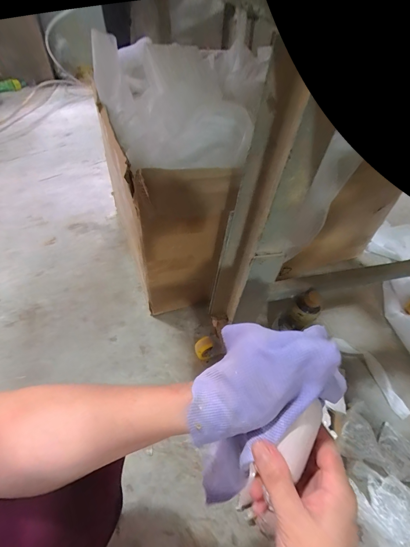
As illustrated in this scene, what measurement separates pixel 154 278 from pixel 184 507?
45.7cm

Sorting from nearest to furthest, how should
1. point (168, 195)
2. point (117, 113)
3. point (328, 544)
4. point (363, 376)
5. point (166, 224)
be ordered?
1. point (328, 544)
2. point (168, 195)
3. point (166, 224)
4. point (117, 113)
5. point (363, 376)

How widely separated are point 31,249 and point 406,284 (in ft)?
3.86

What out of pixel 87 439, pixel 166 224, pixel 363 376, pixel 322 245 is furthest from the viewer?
pixel 322 245

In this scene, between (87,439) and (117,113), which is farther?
(117,113)

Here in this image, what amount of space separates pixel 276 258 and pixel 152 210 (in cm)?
23.6

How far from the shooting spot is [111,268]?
0.89 meters

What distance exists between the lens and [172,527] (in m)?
0.50

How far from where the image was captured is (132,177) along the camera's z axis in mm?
460

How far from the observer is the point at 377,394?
676 mm

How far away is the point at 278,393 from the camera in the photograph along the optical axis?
212mm

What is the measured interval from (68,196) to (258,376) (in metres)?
1.15

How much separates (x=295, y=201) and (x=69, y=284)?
72.1 centimetres

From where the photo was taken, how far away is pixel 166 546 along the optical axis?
1.597ft

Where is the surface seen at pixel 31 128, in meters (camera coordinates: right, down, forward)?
(-0.869, -0.725, 1.401)

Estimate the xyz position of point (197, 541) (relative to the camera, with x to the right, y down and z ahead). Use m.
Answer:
(-0.013, 0.475, 0.496)

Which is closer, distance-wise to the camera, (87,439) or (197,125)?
(87,439)

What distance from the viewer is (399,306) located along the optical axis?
2.746ft

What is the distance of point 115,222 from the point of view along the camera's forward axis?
103.1 centimetres

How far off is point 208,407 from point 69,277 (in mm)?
740

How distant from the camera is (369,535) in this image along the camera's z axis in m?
0.48

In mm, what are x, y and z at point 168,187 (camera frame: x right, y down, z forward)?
(-58, -138, 448)
